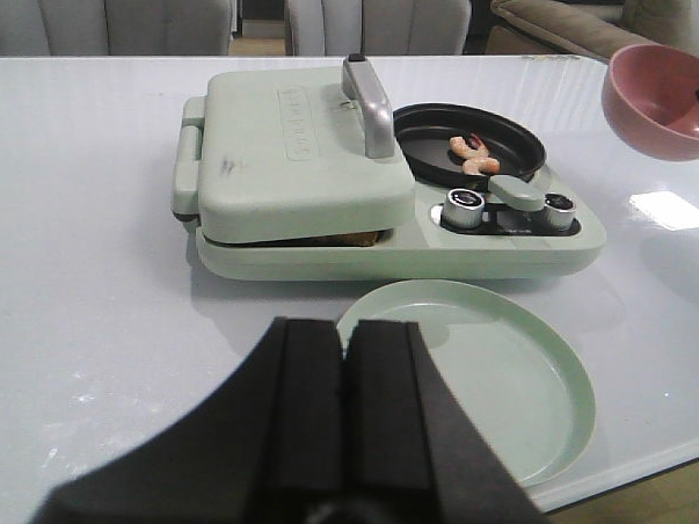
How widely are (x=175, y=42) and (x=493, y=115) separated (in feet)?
2.733

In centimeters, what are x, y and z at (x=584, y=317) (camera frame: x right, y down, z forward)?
(20.1, 4.7, 49.3)

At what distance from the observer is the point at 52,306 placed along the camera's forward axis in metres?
0.429

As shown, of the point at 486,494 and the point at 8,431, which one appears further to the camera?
the point at 8,431

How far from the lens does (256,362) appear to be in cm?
9.8

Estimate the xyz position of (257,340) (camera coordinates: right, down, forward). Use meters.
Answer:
(-0.068, 0.058, 0.425)

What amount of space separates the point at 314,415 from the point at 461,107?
605 mm

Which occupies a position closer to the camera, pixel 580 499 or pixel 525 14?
pixel 580 499

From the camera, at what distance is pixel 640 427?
1.332 feet

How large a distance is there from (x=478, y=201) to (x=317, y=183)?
14.5 cm

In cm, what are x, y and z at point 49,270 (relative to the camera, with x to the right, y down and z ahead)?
(-24.0, 0.7, 45.9)

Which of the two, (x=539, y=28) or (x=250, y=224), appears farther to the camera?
(x=539, y=28)

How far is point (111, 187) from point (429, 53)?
103.5 cm

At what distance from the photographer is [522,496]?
0.070 meters

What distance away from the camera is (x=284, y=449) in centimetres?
7.8

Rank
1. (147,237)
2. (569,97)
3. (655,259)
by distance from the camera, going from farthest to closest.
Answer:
(569,97)
(655,259)
(147,237)

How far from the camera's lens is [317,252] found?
421 millimetres

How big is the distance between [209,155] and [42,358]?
0.185m

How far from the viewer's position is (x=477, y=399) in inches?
15.69

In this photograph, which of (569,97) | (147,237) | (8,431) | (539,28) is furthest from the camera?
(539,28)

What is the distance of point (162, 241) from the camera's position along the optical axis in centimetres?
50.5

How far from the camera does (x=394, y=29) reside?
4.529 feet

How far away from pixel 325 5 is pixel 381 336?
1.331 m
